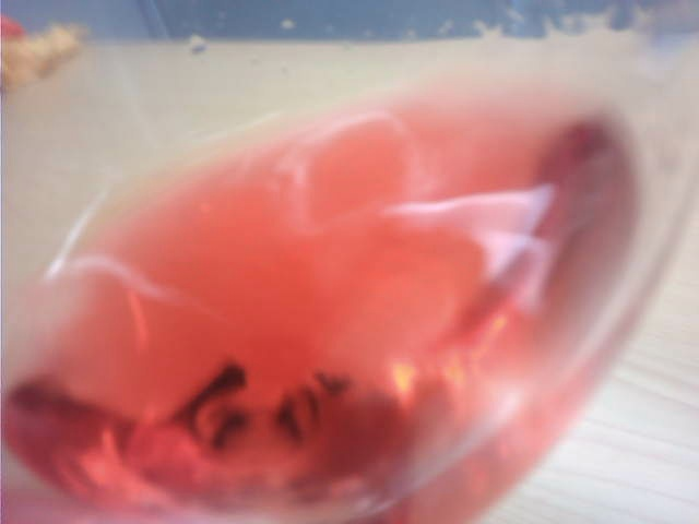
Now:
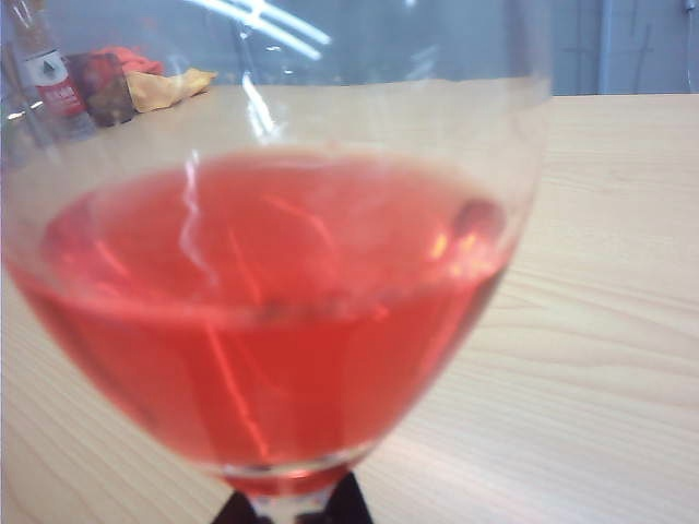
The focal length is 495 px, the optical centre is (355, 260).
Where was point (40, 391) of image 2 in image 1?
out of view
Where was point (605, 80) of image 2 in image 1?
out of view
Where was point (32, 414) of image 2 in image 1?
out of view
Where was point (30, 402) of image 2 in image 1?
out of view
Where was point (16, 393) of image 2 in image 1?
out of view
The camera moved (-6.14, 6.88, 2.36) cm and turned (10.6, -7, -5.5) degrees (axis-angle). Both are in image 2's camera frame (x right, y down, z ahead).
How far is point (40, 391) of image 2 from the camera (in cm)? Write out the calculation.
Match in image 1: out of view, so can't triangulate
Depth ≈ 26.5 cm
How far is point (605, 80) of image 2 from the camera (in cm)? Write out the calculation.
Match in image 1: out of view, so can't triangulate
Depth ≈ 153.1 cm
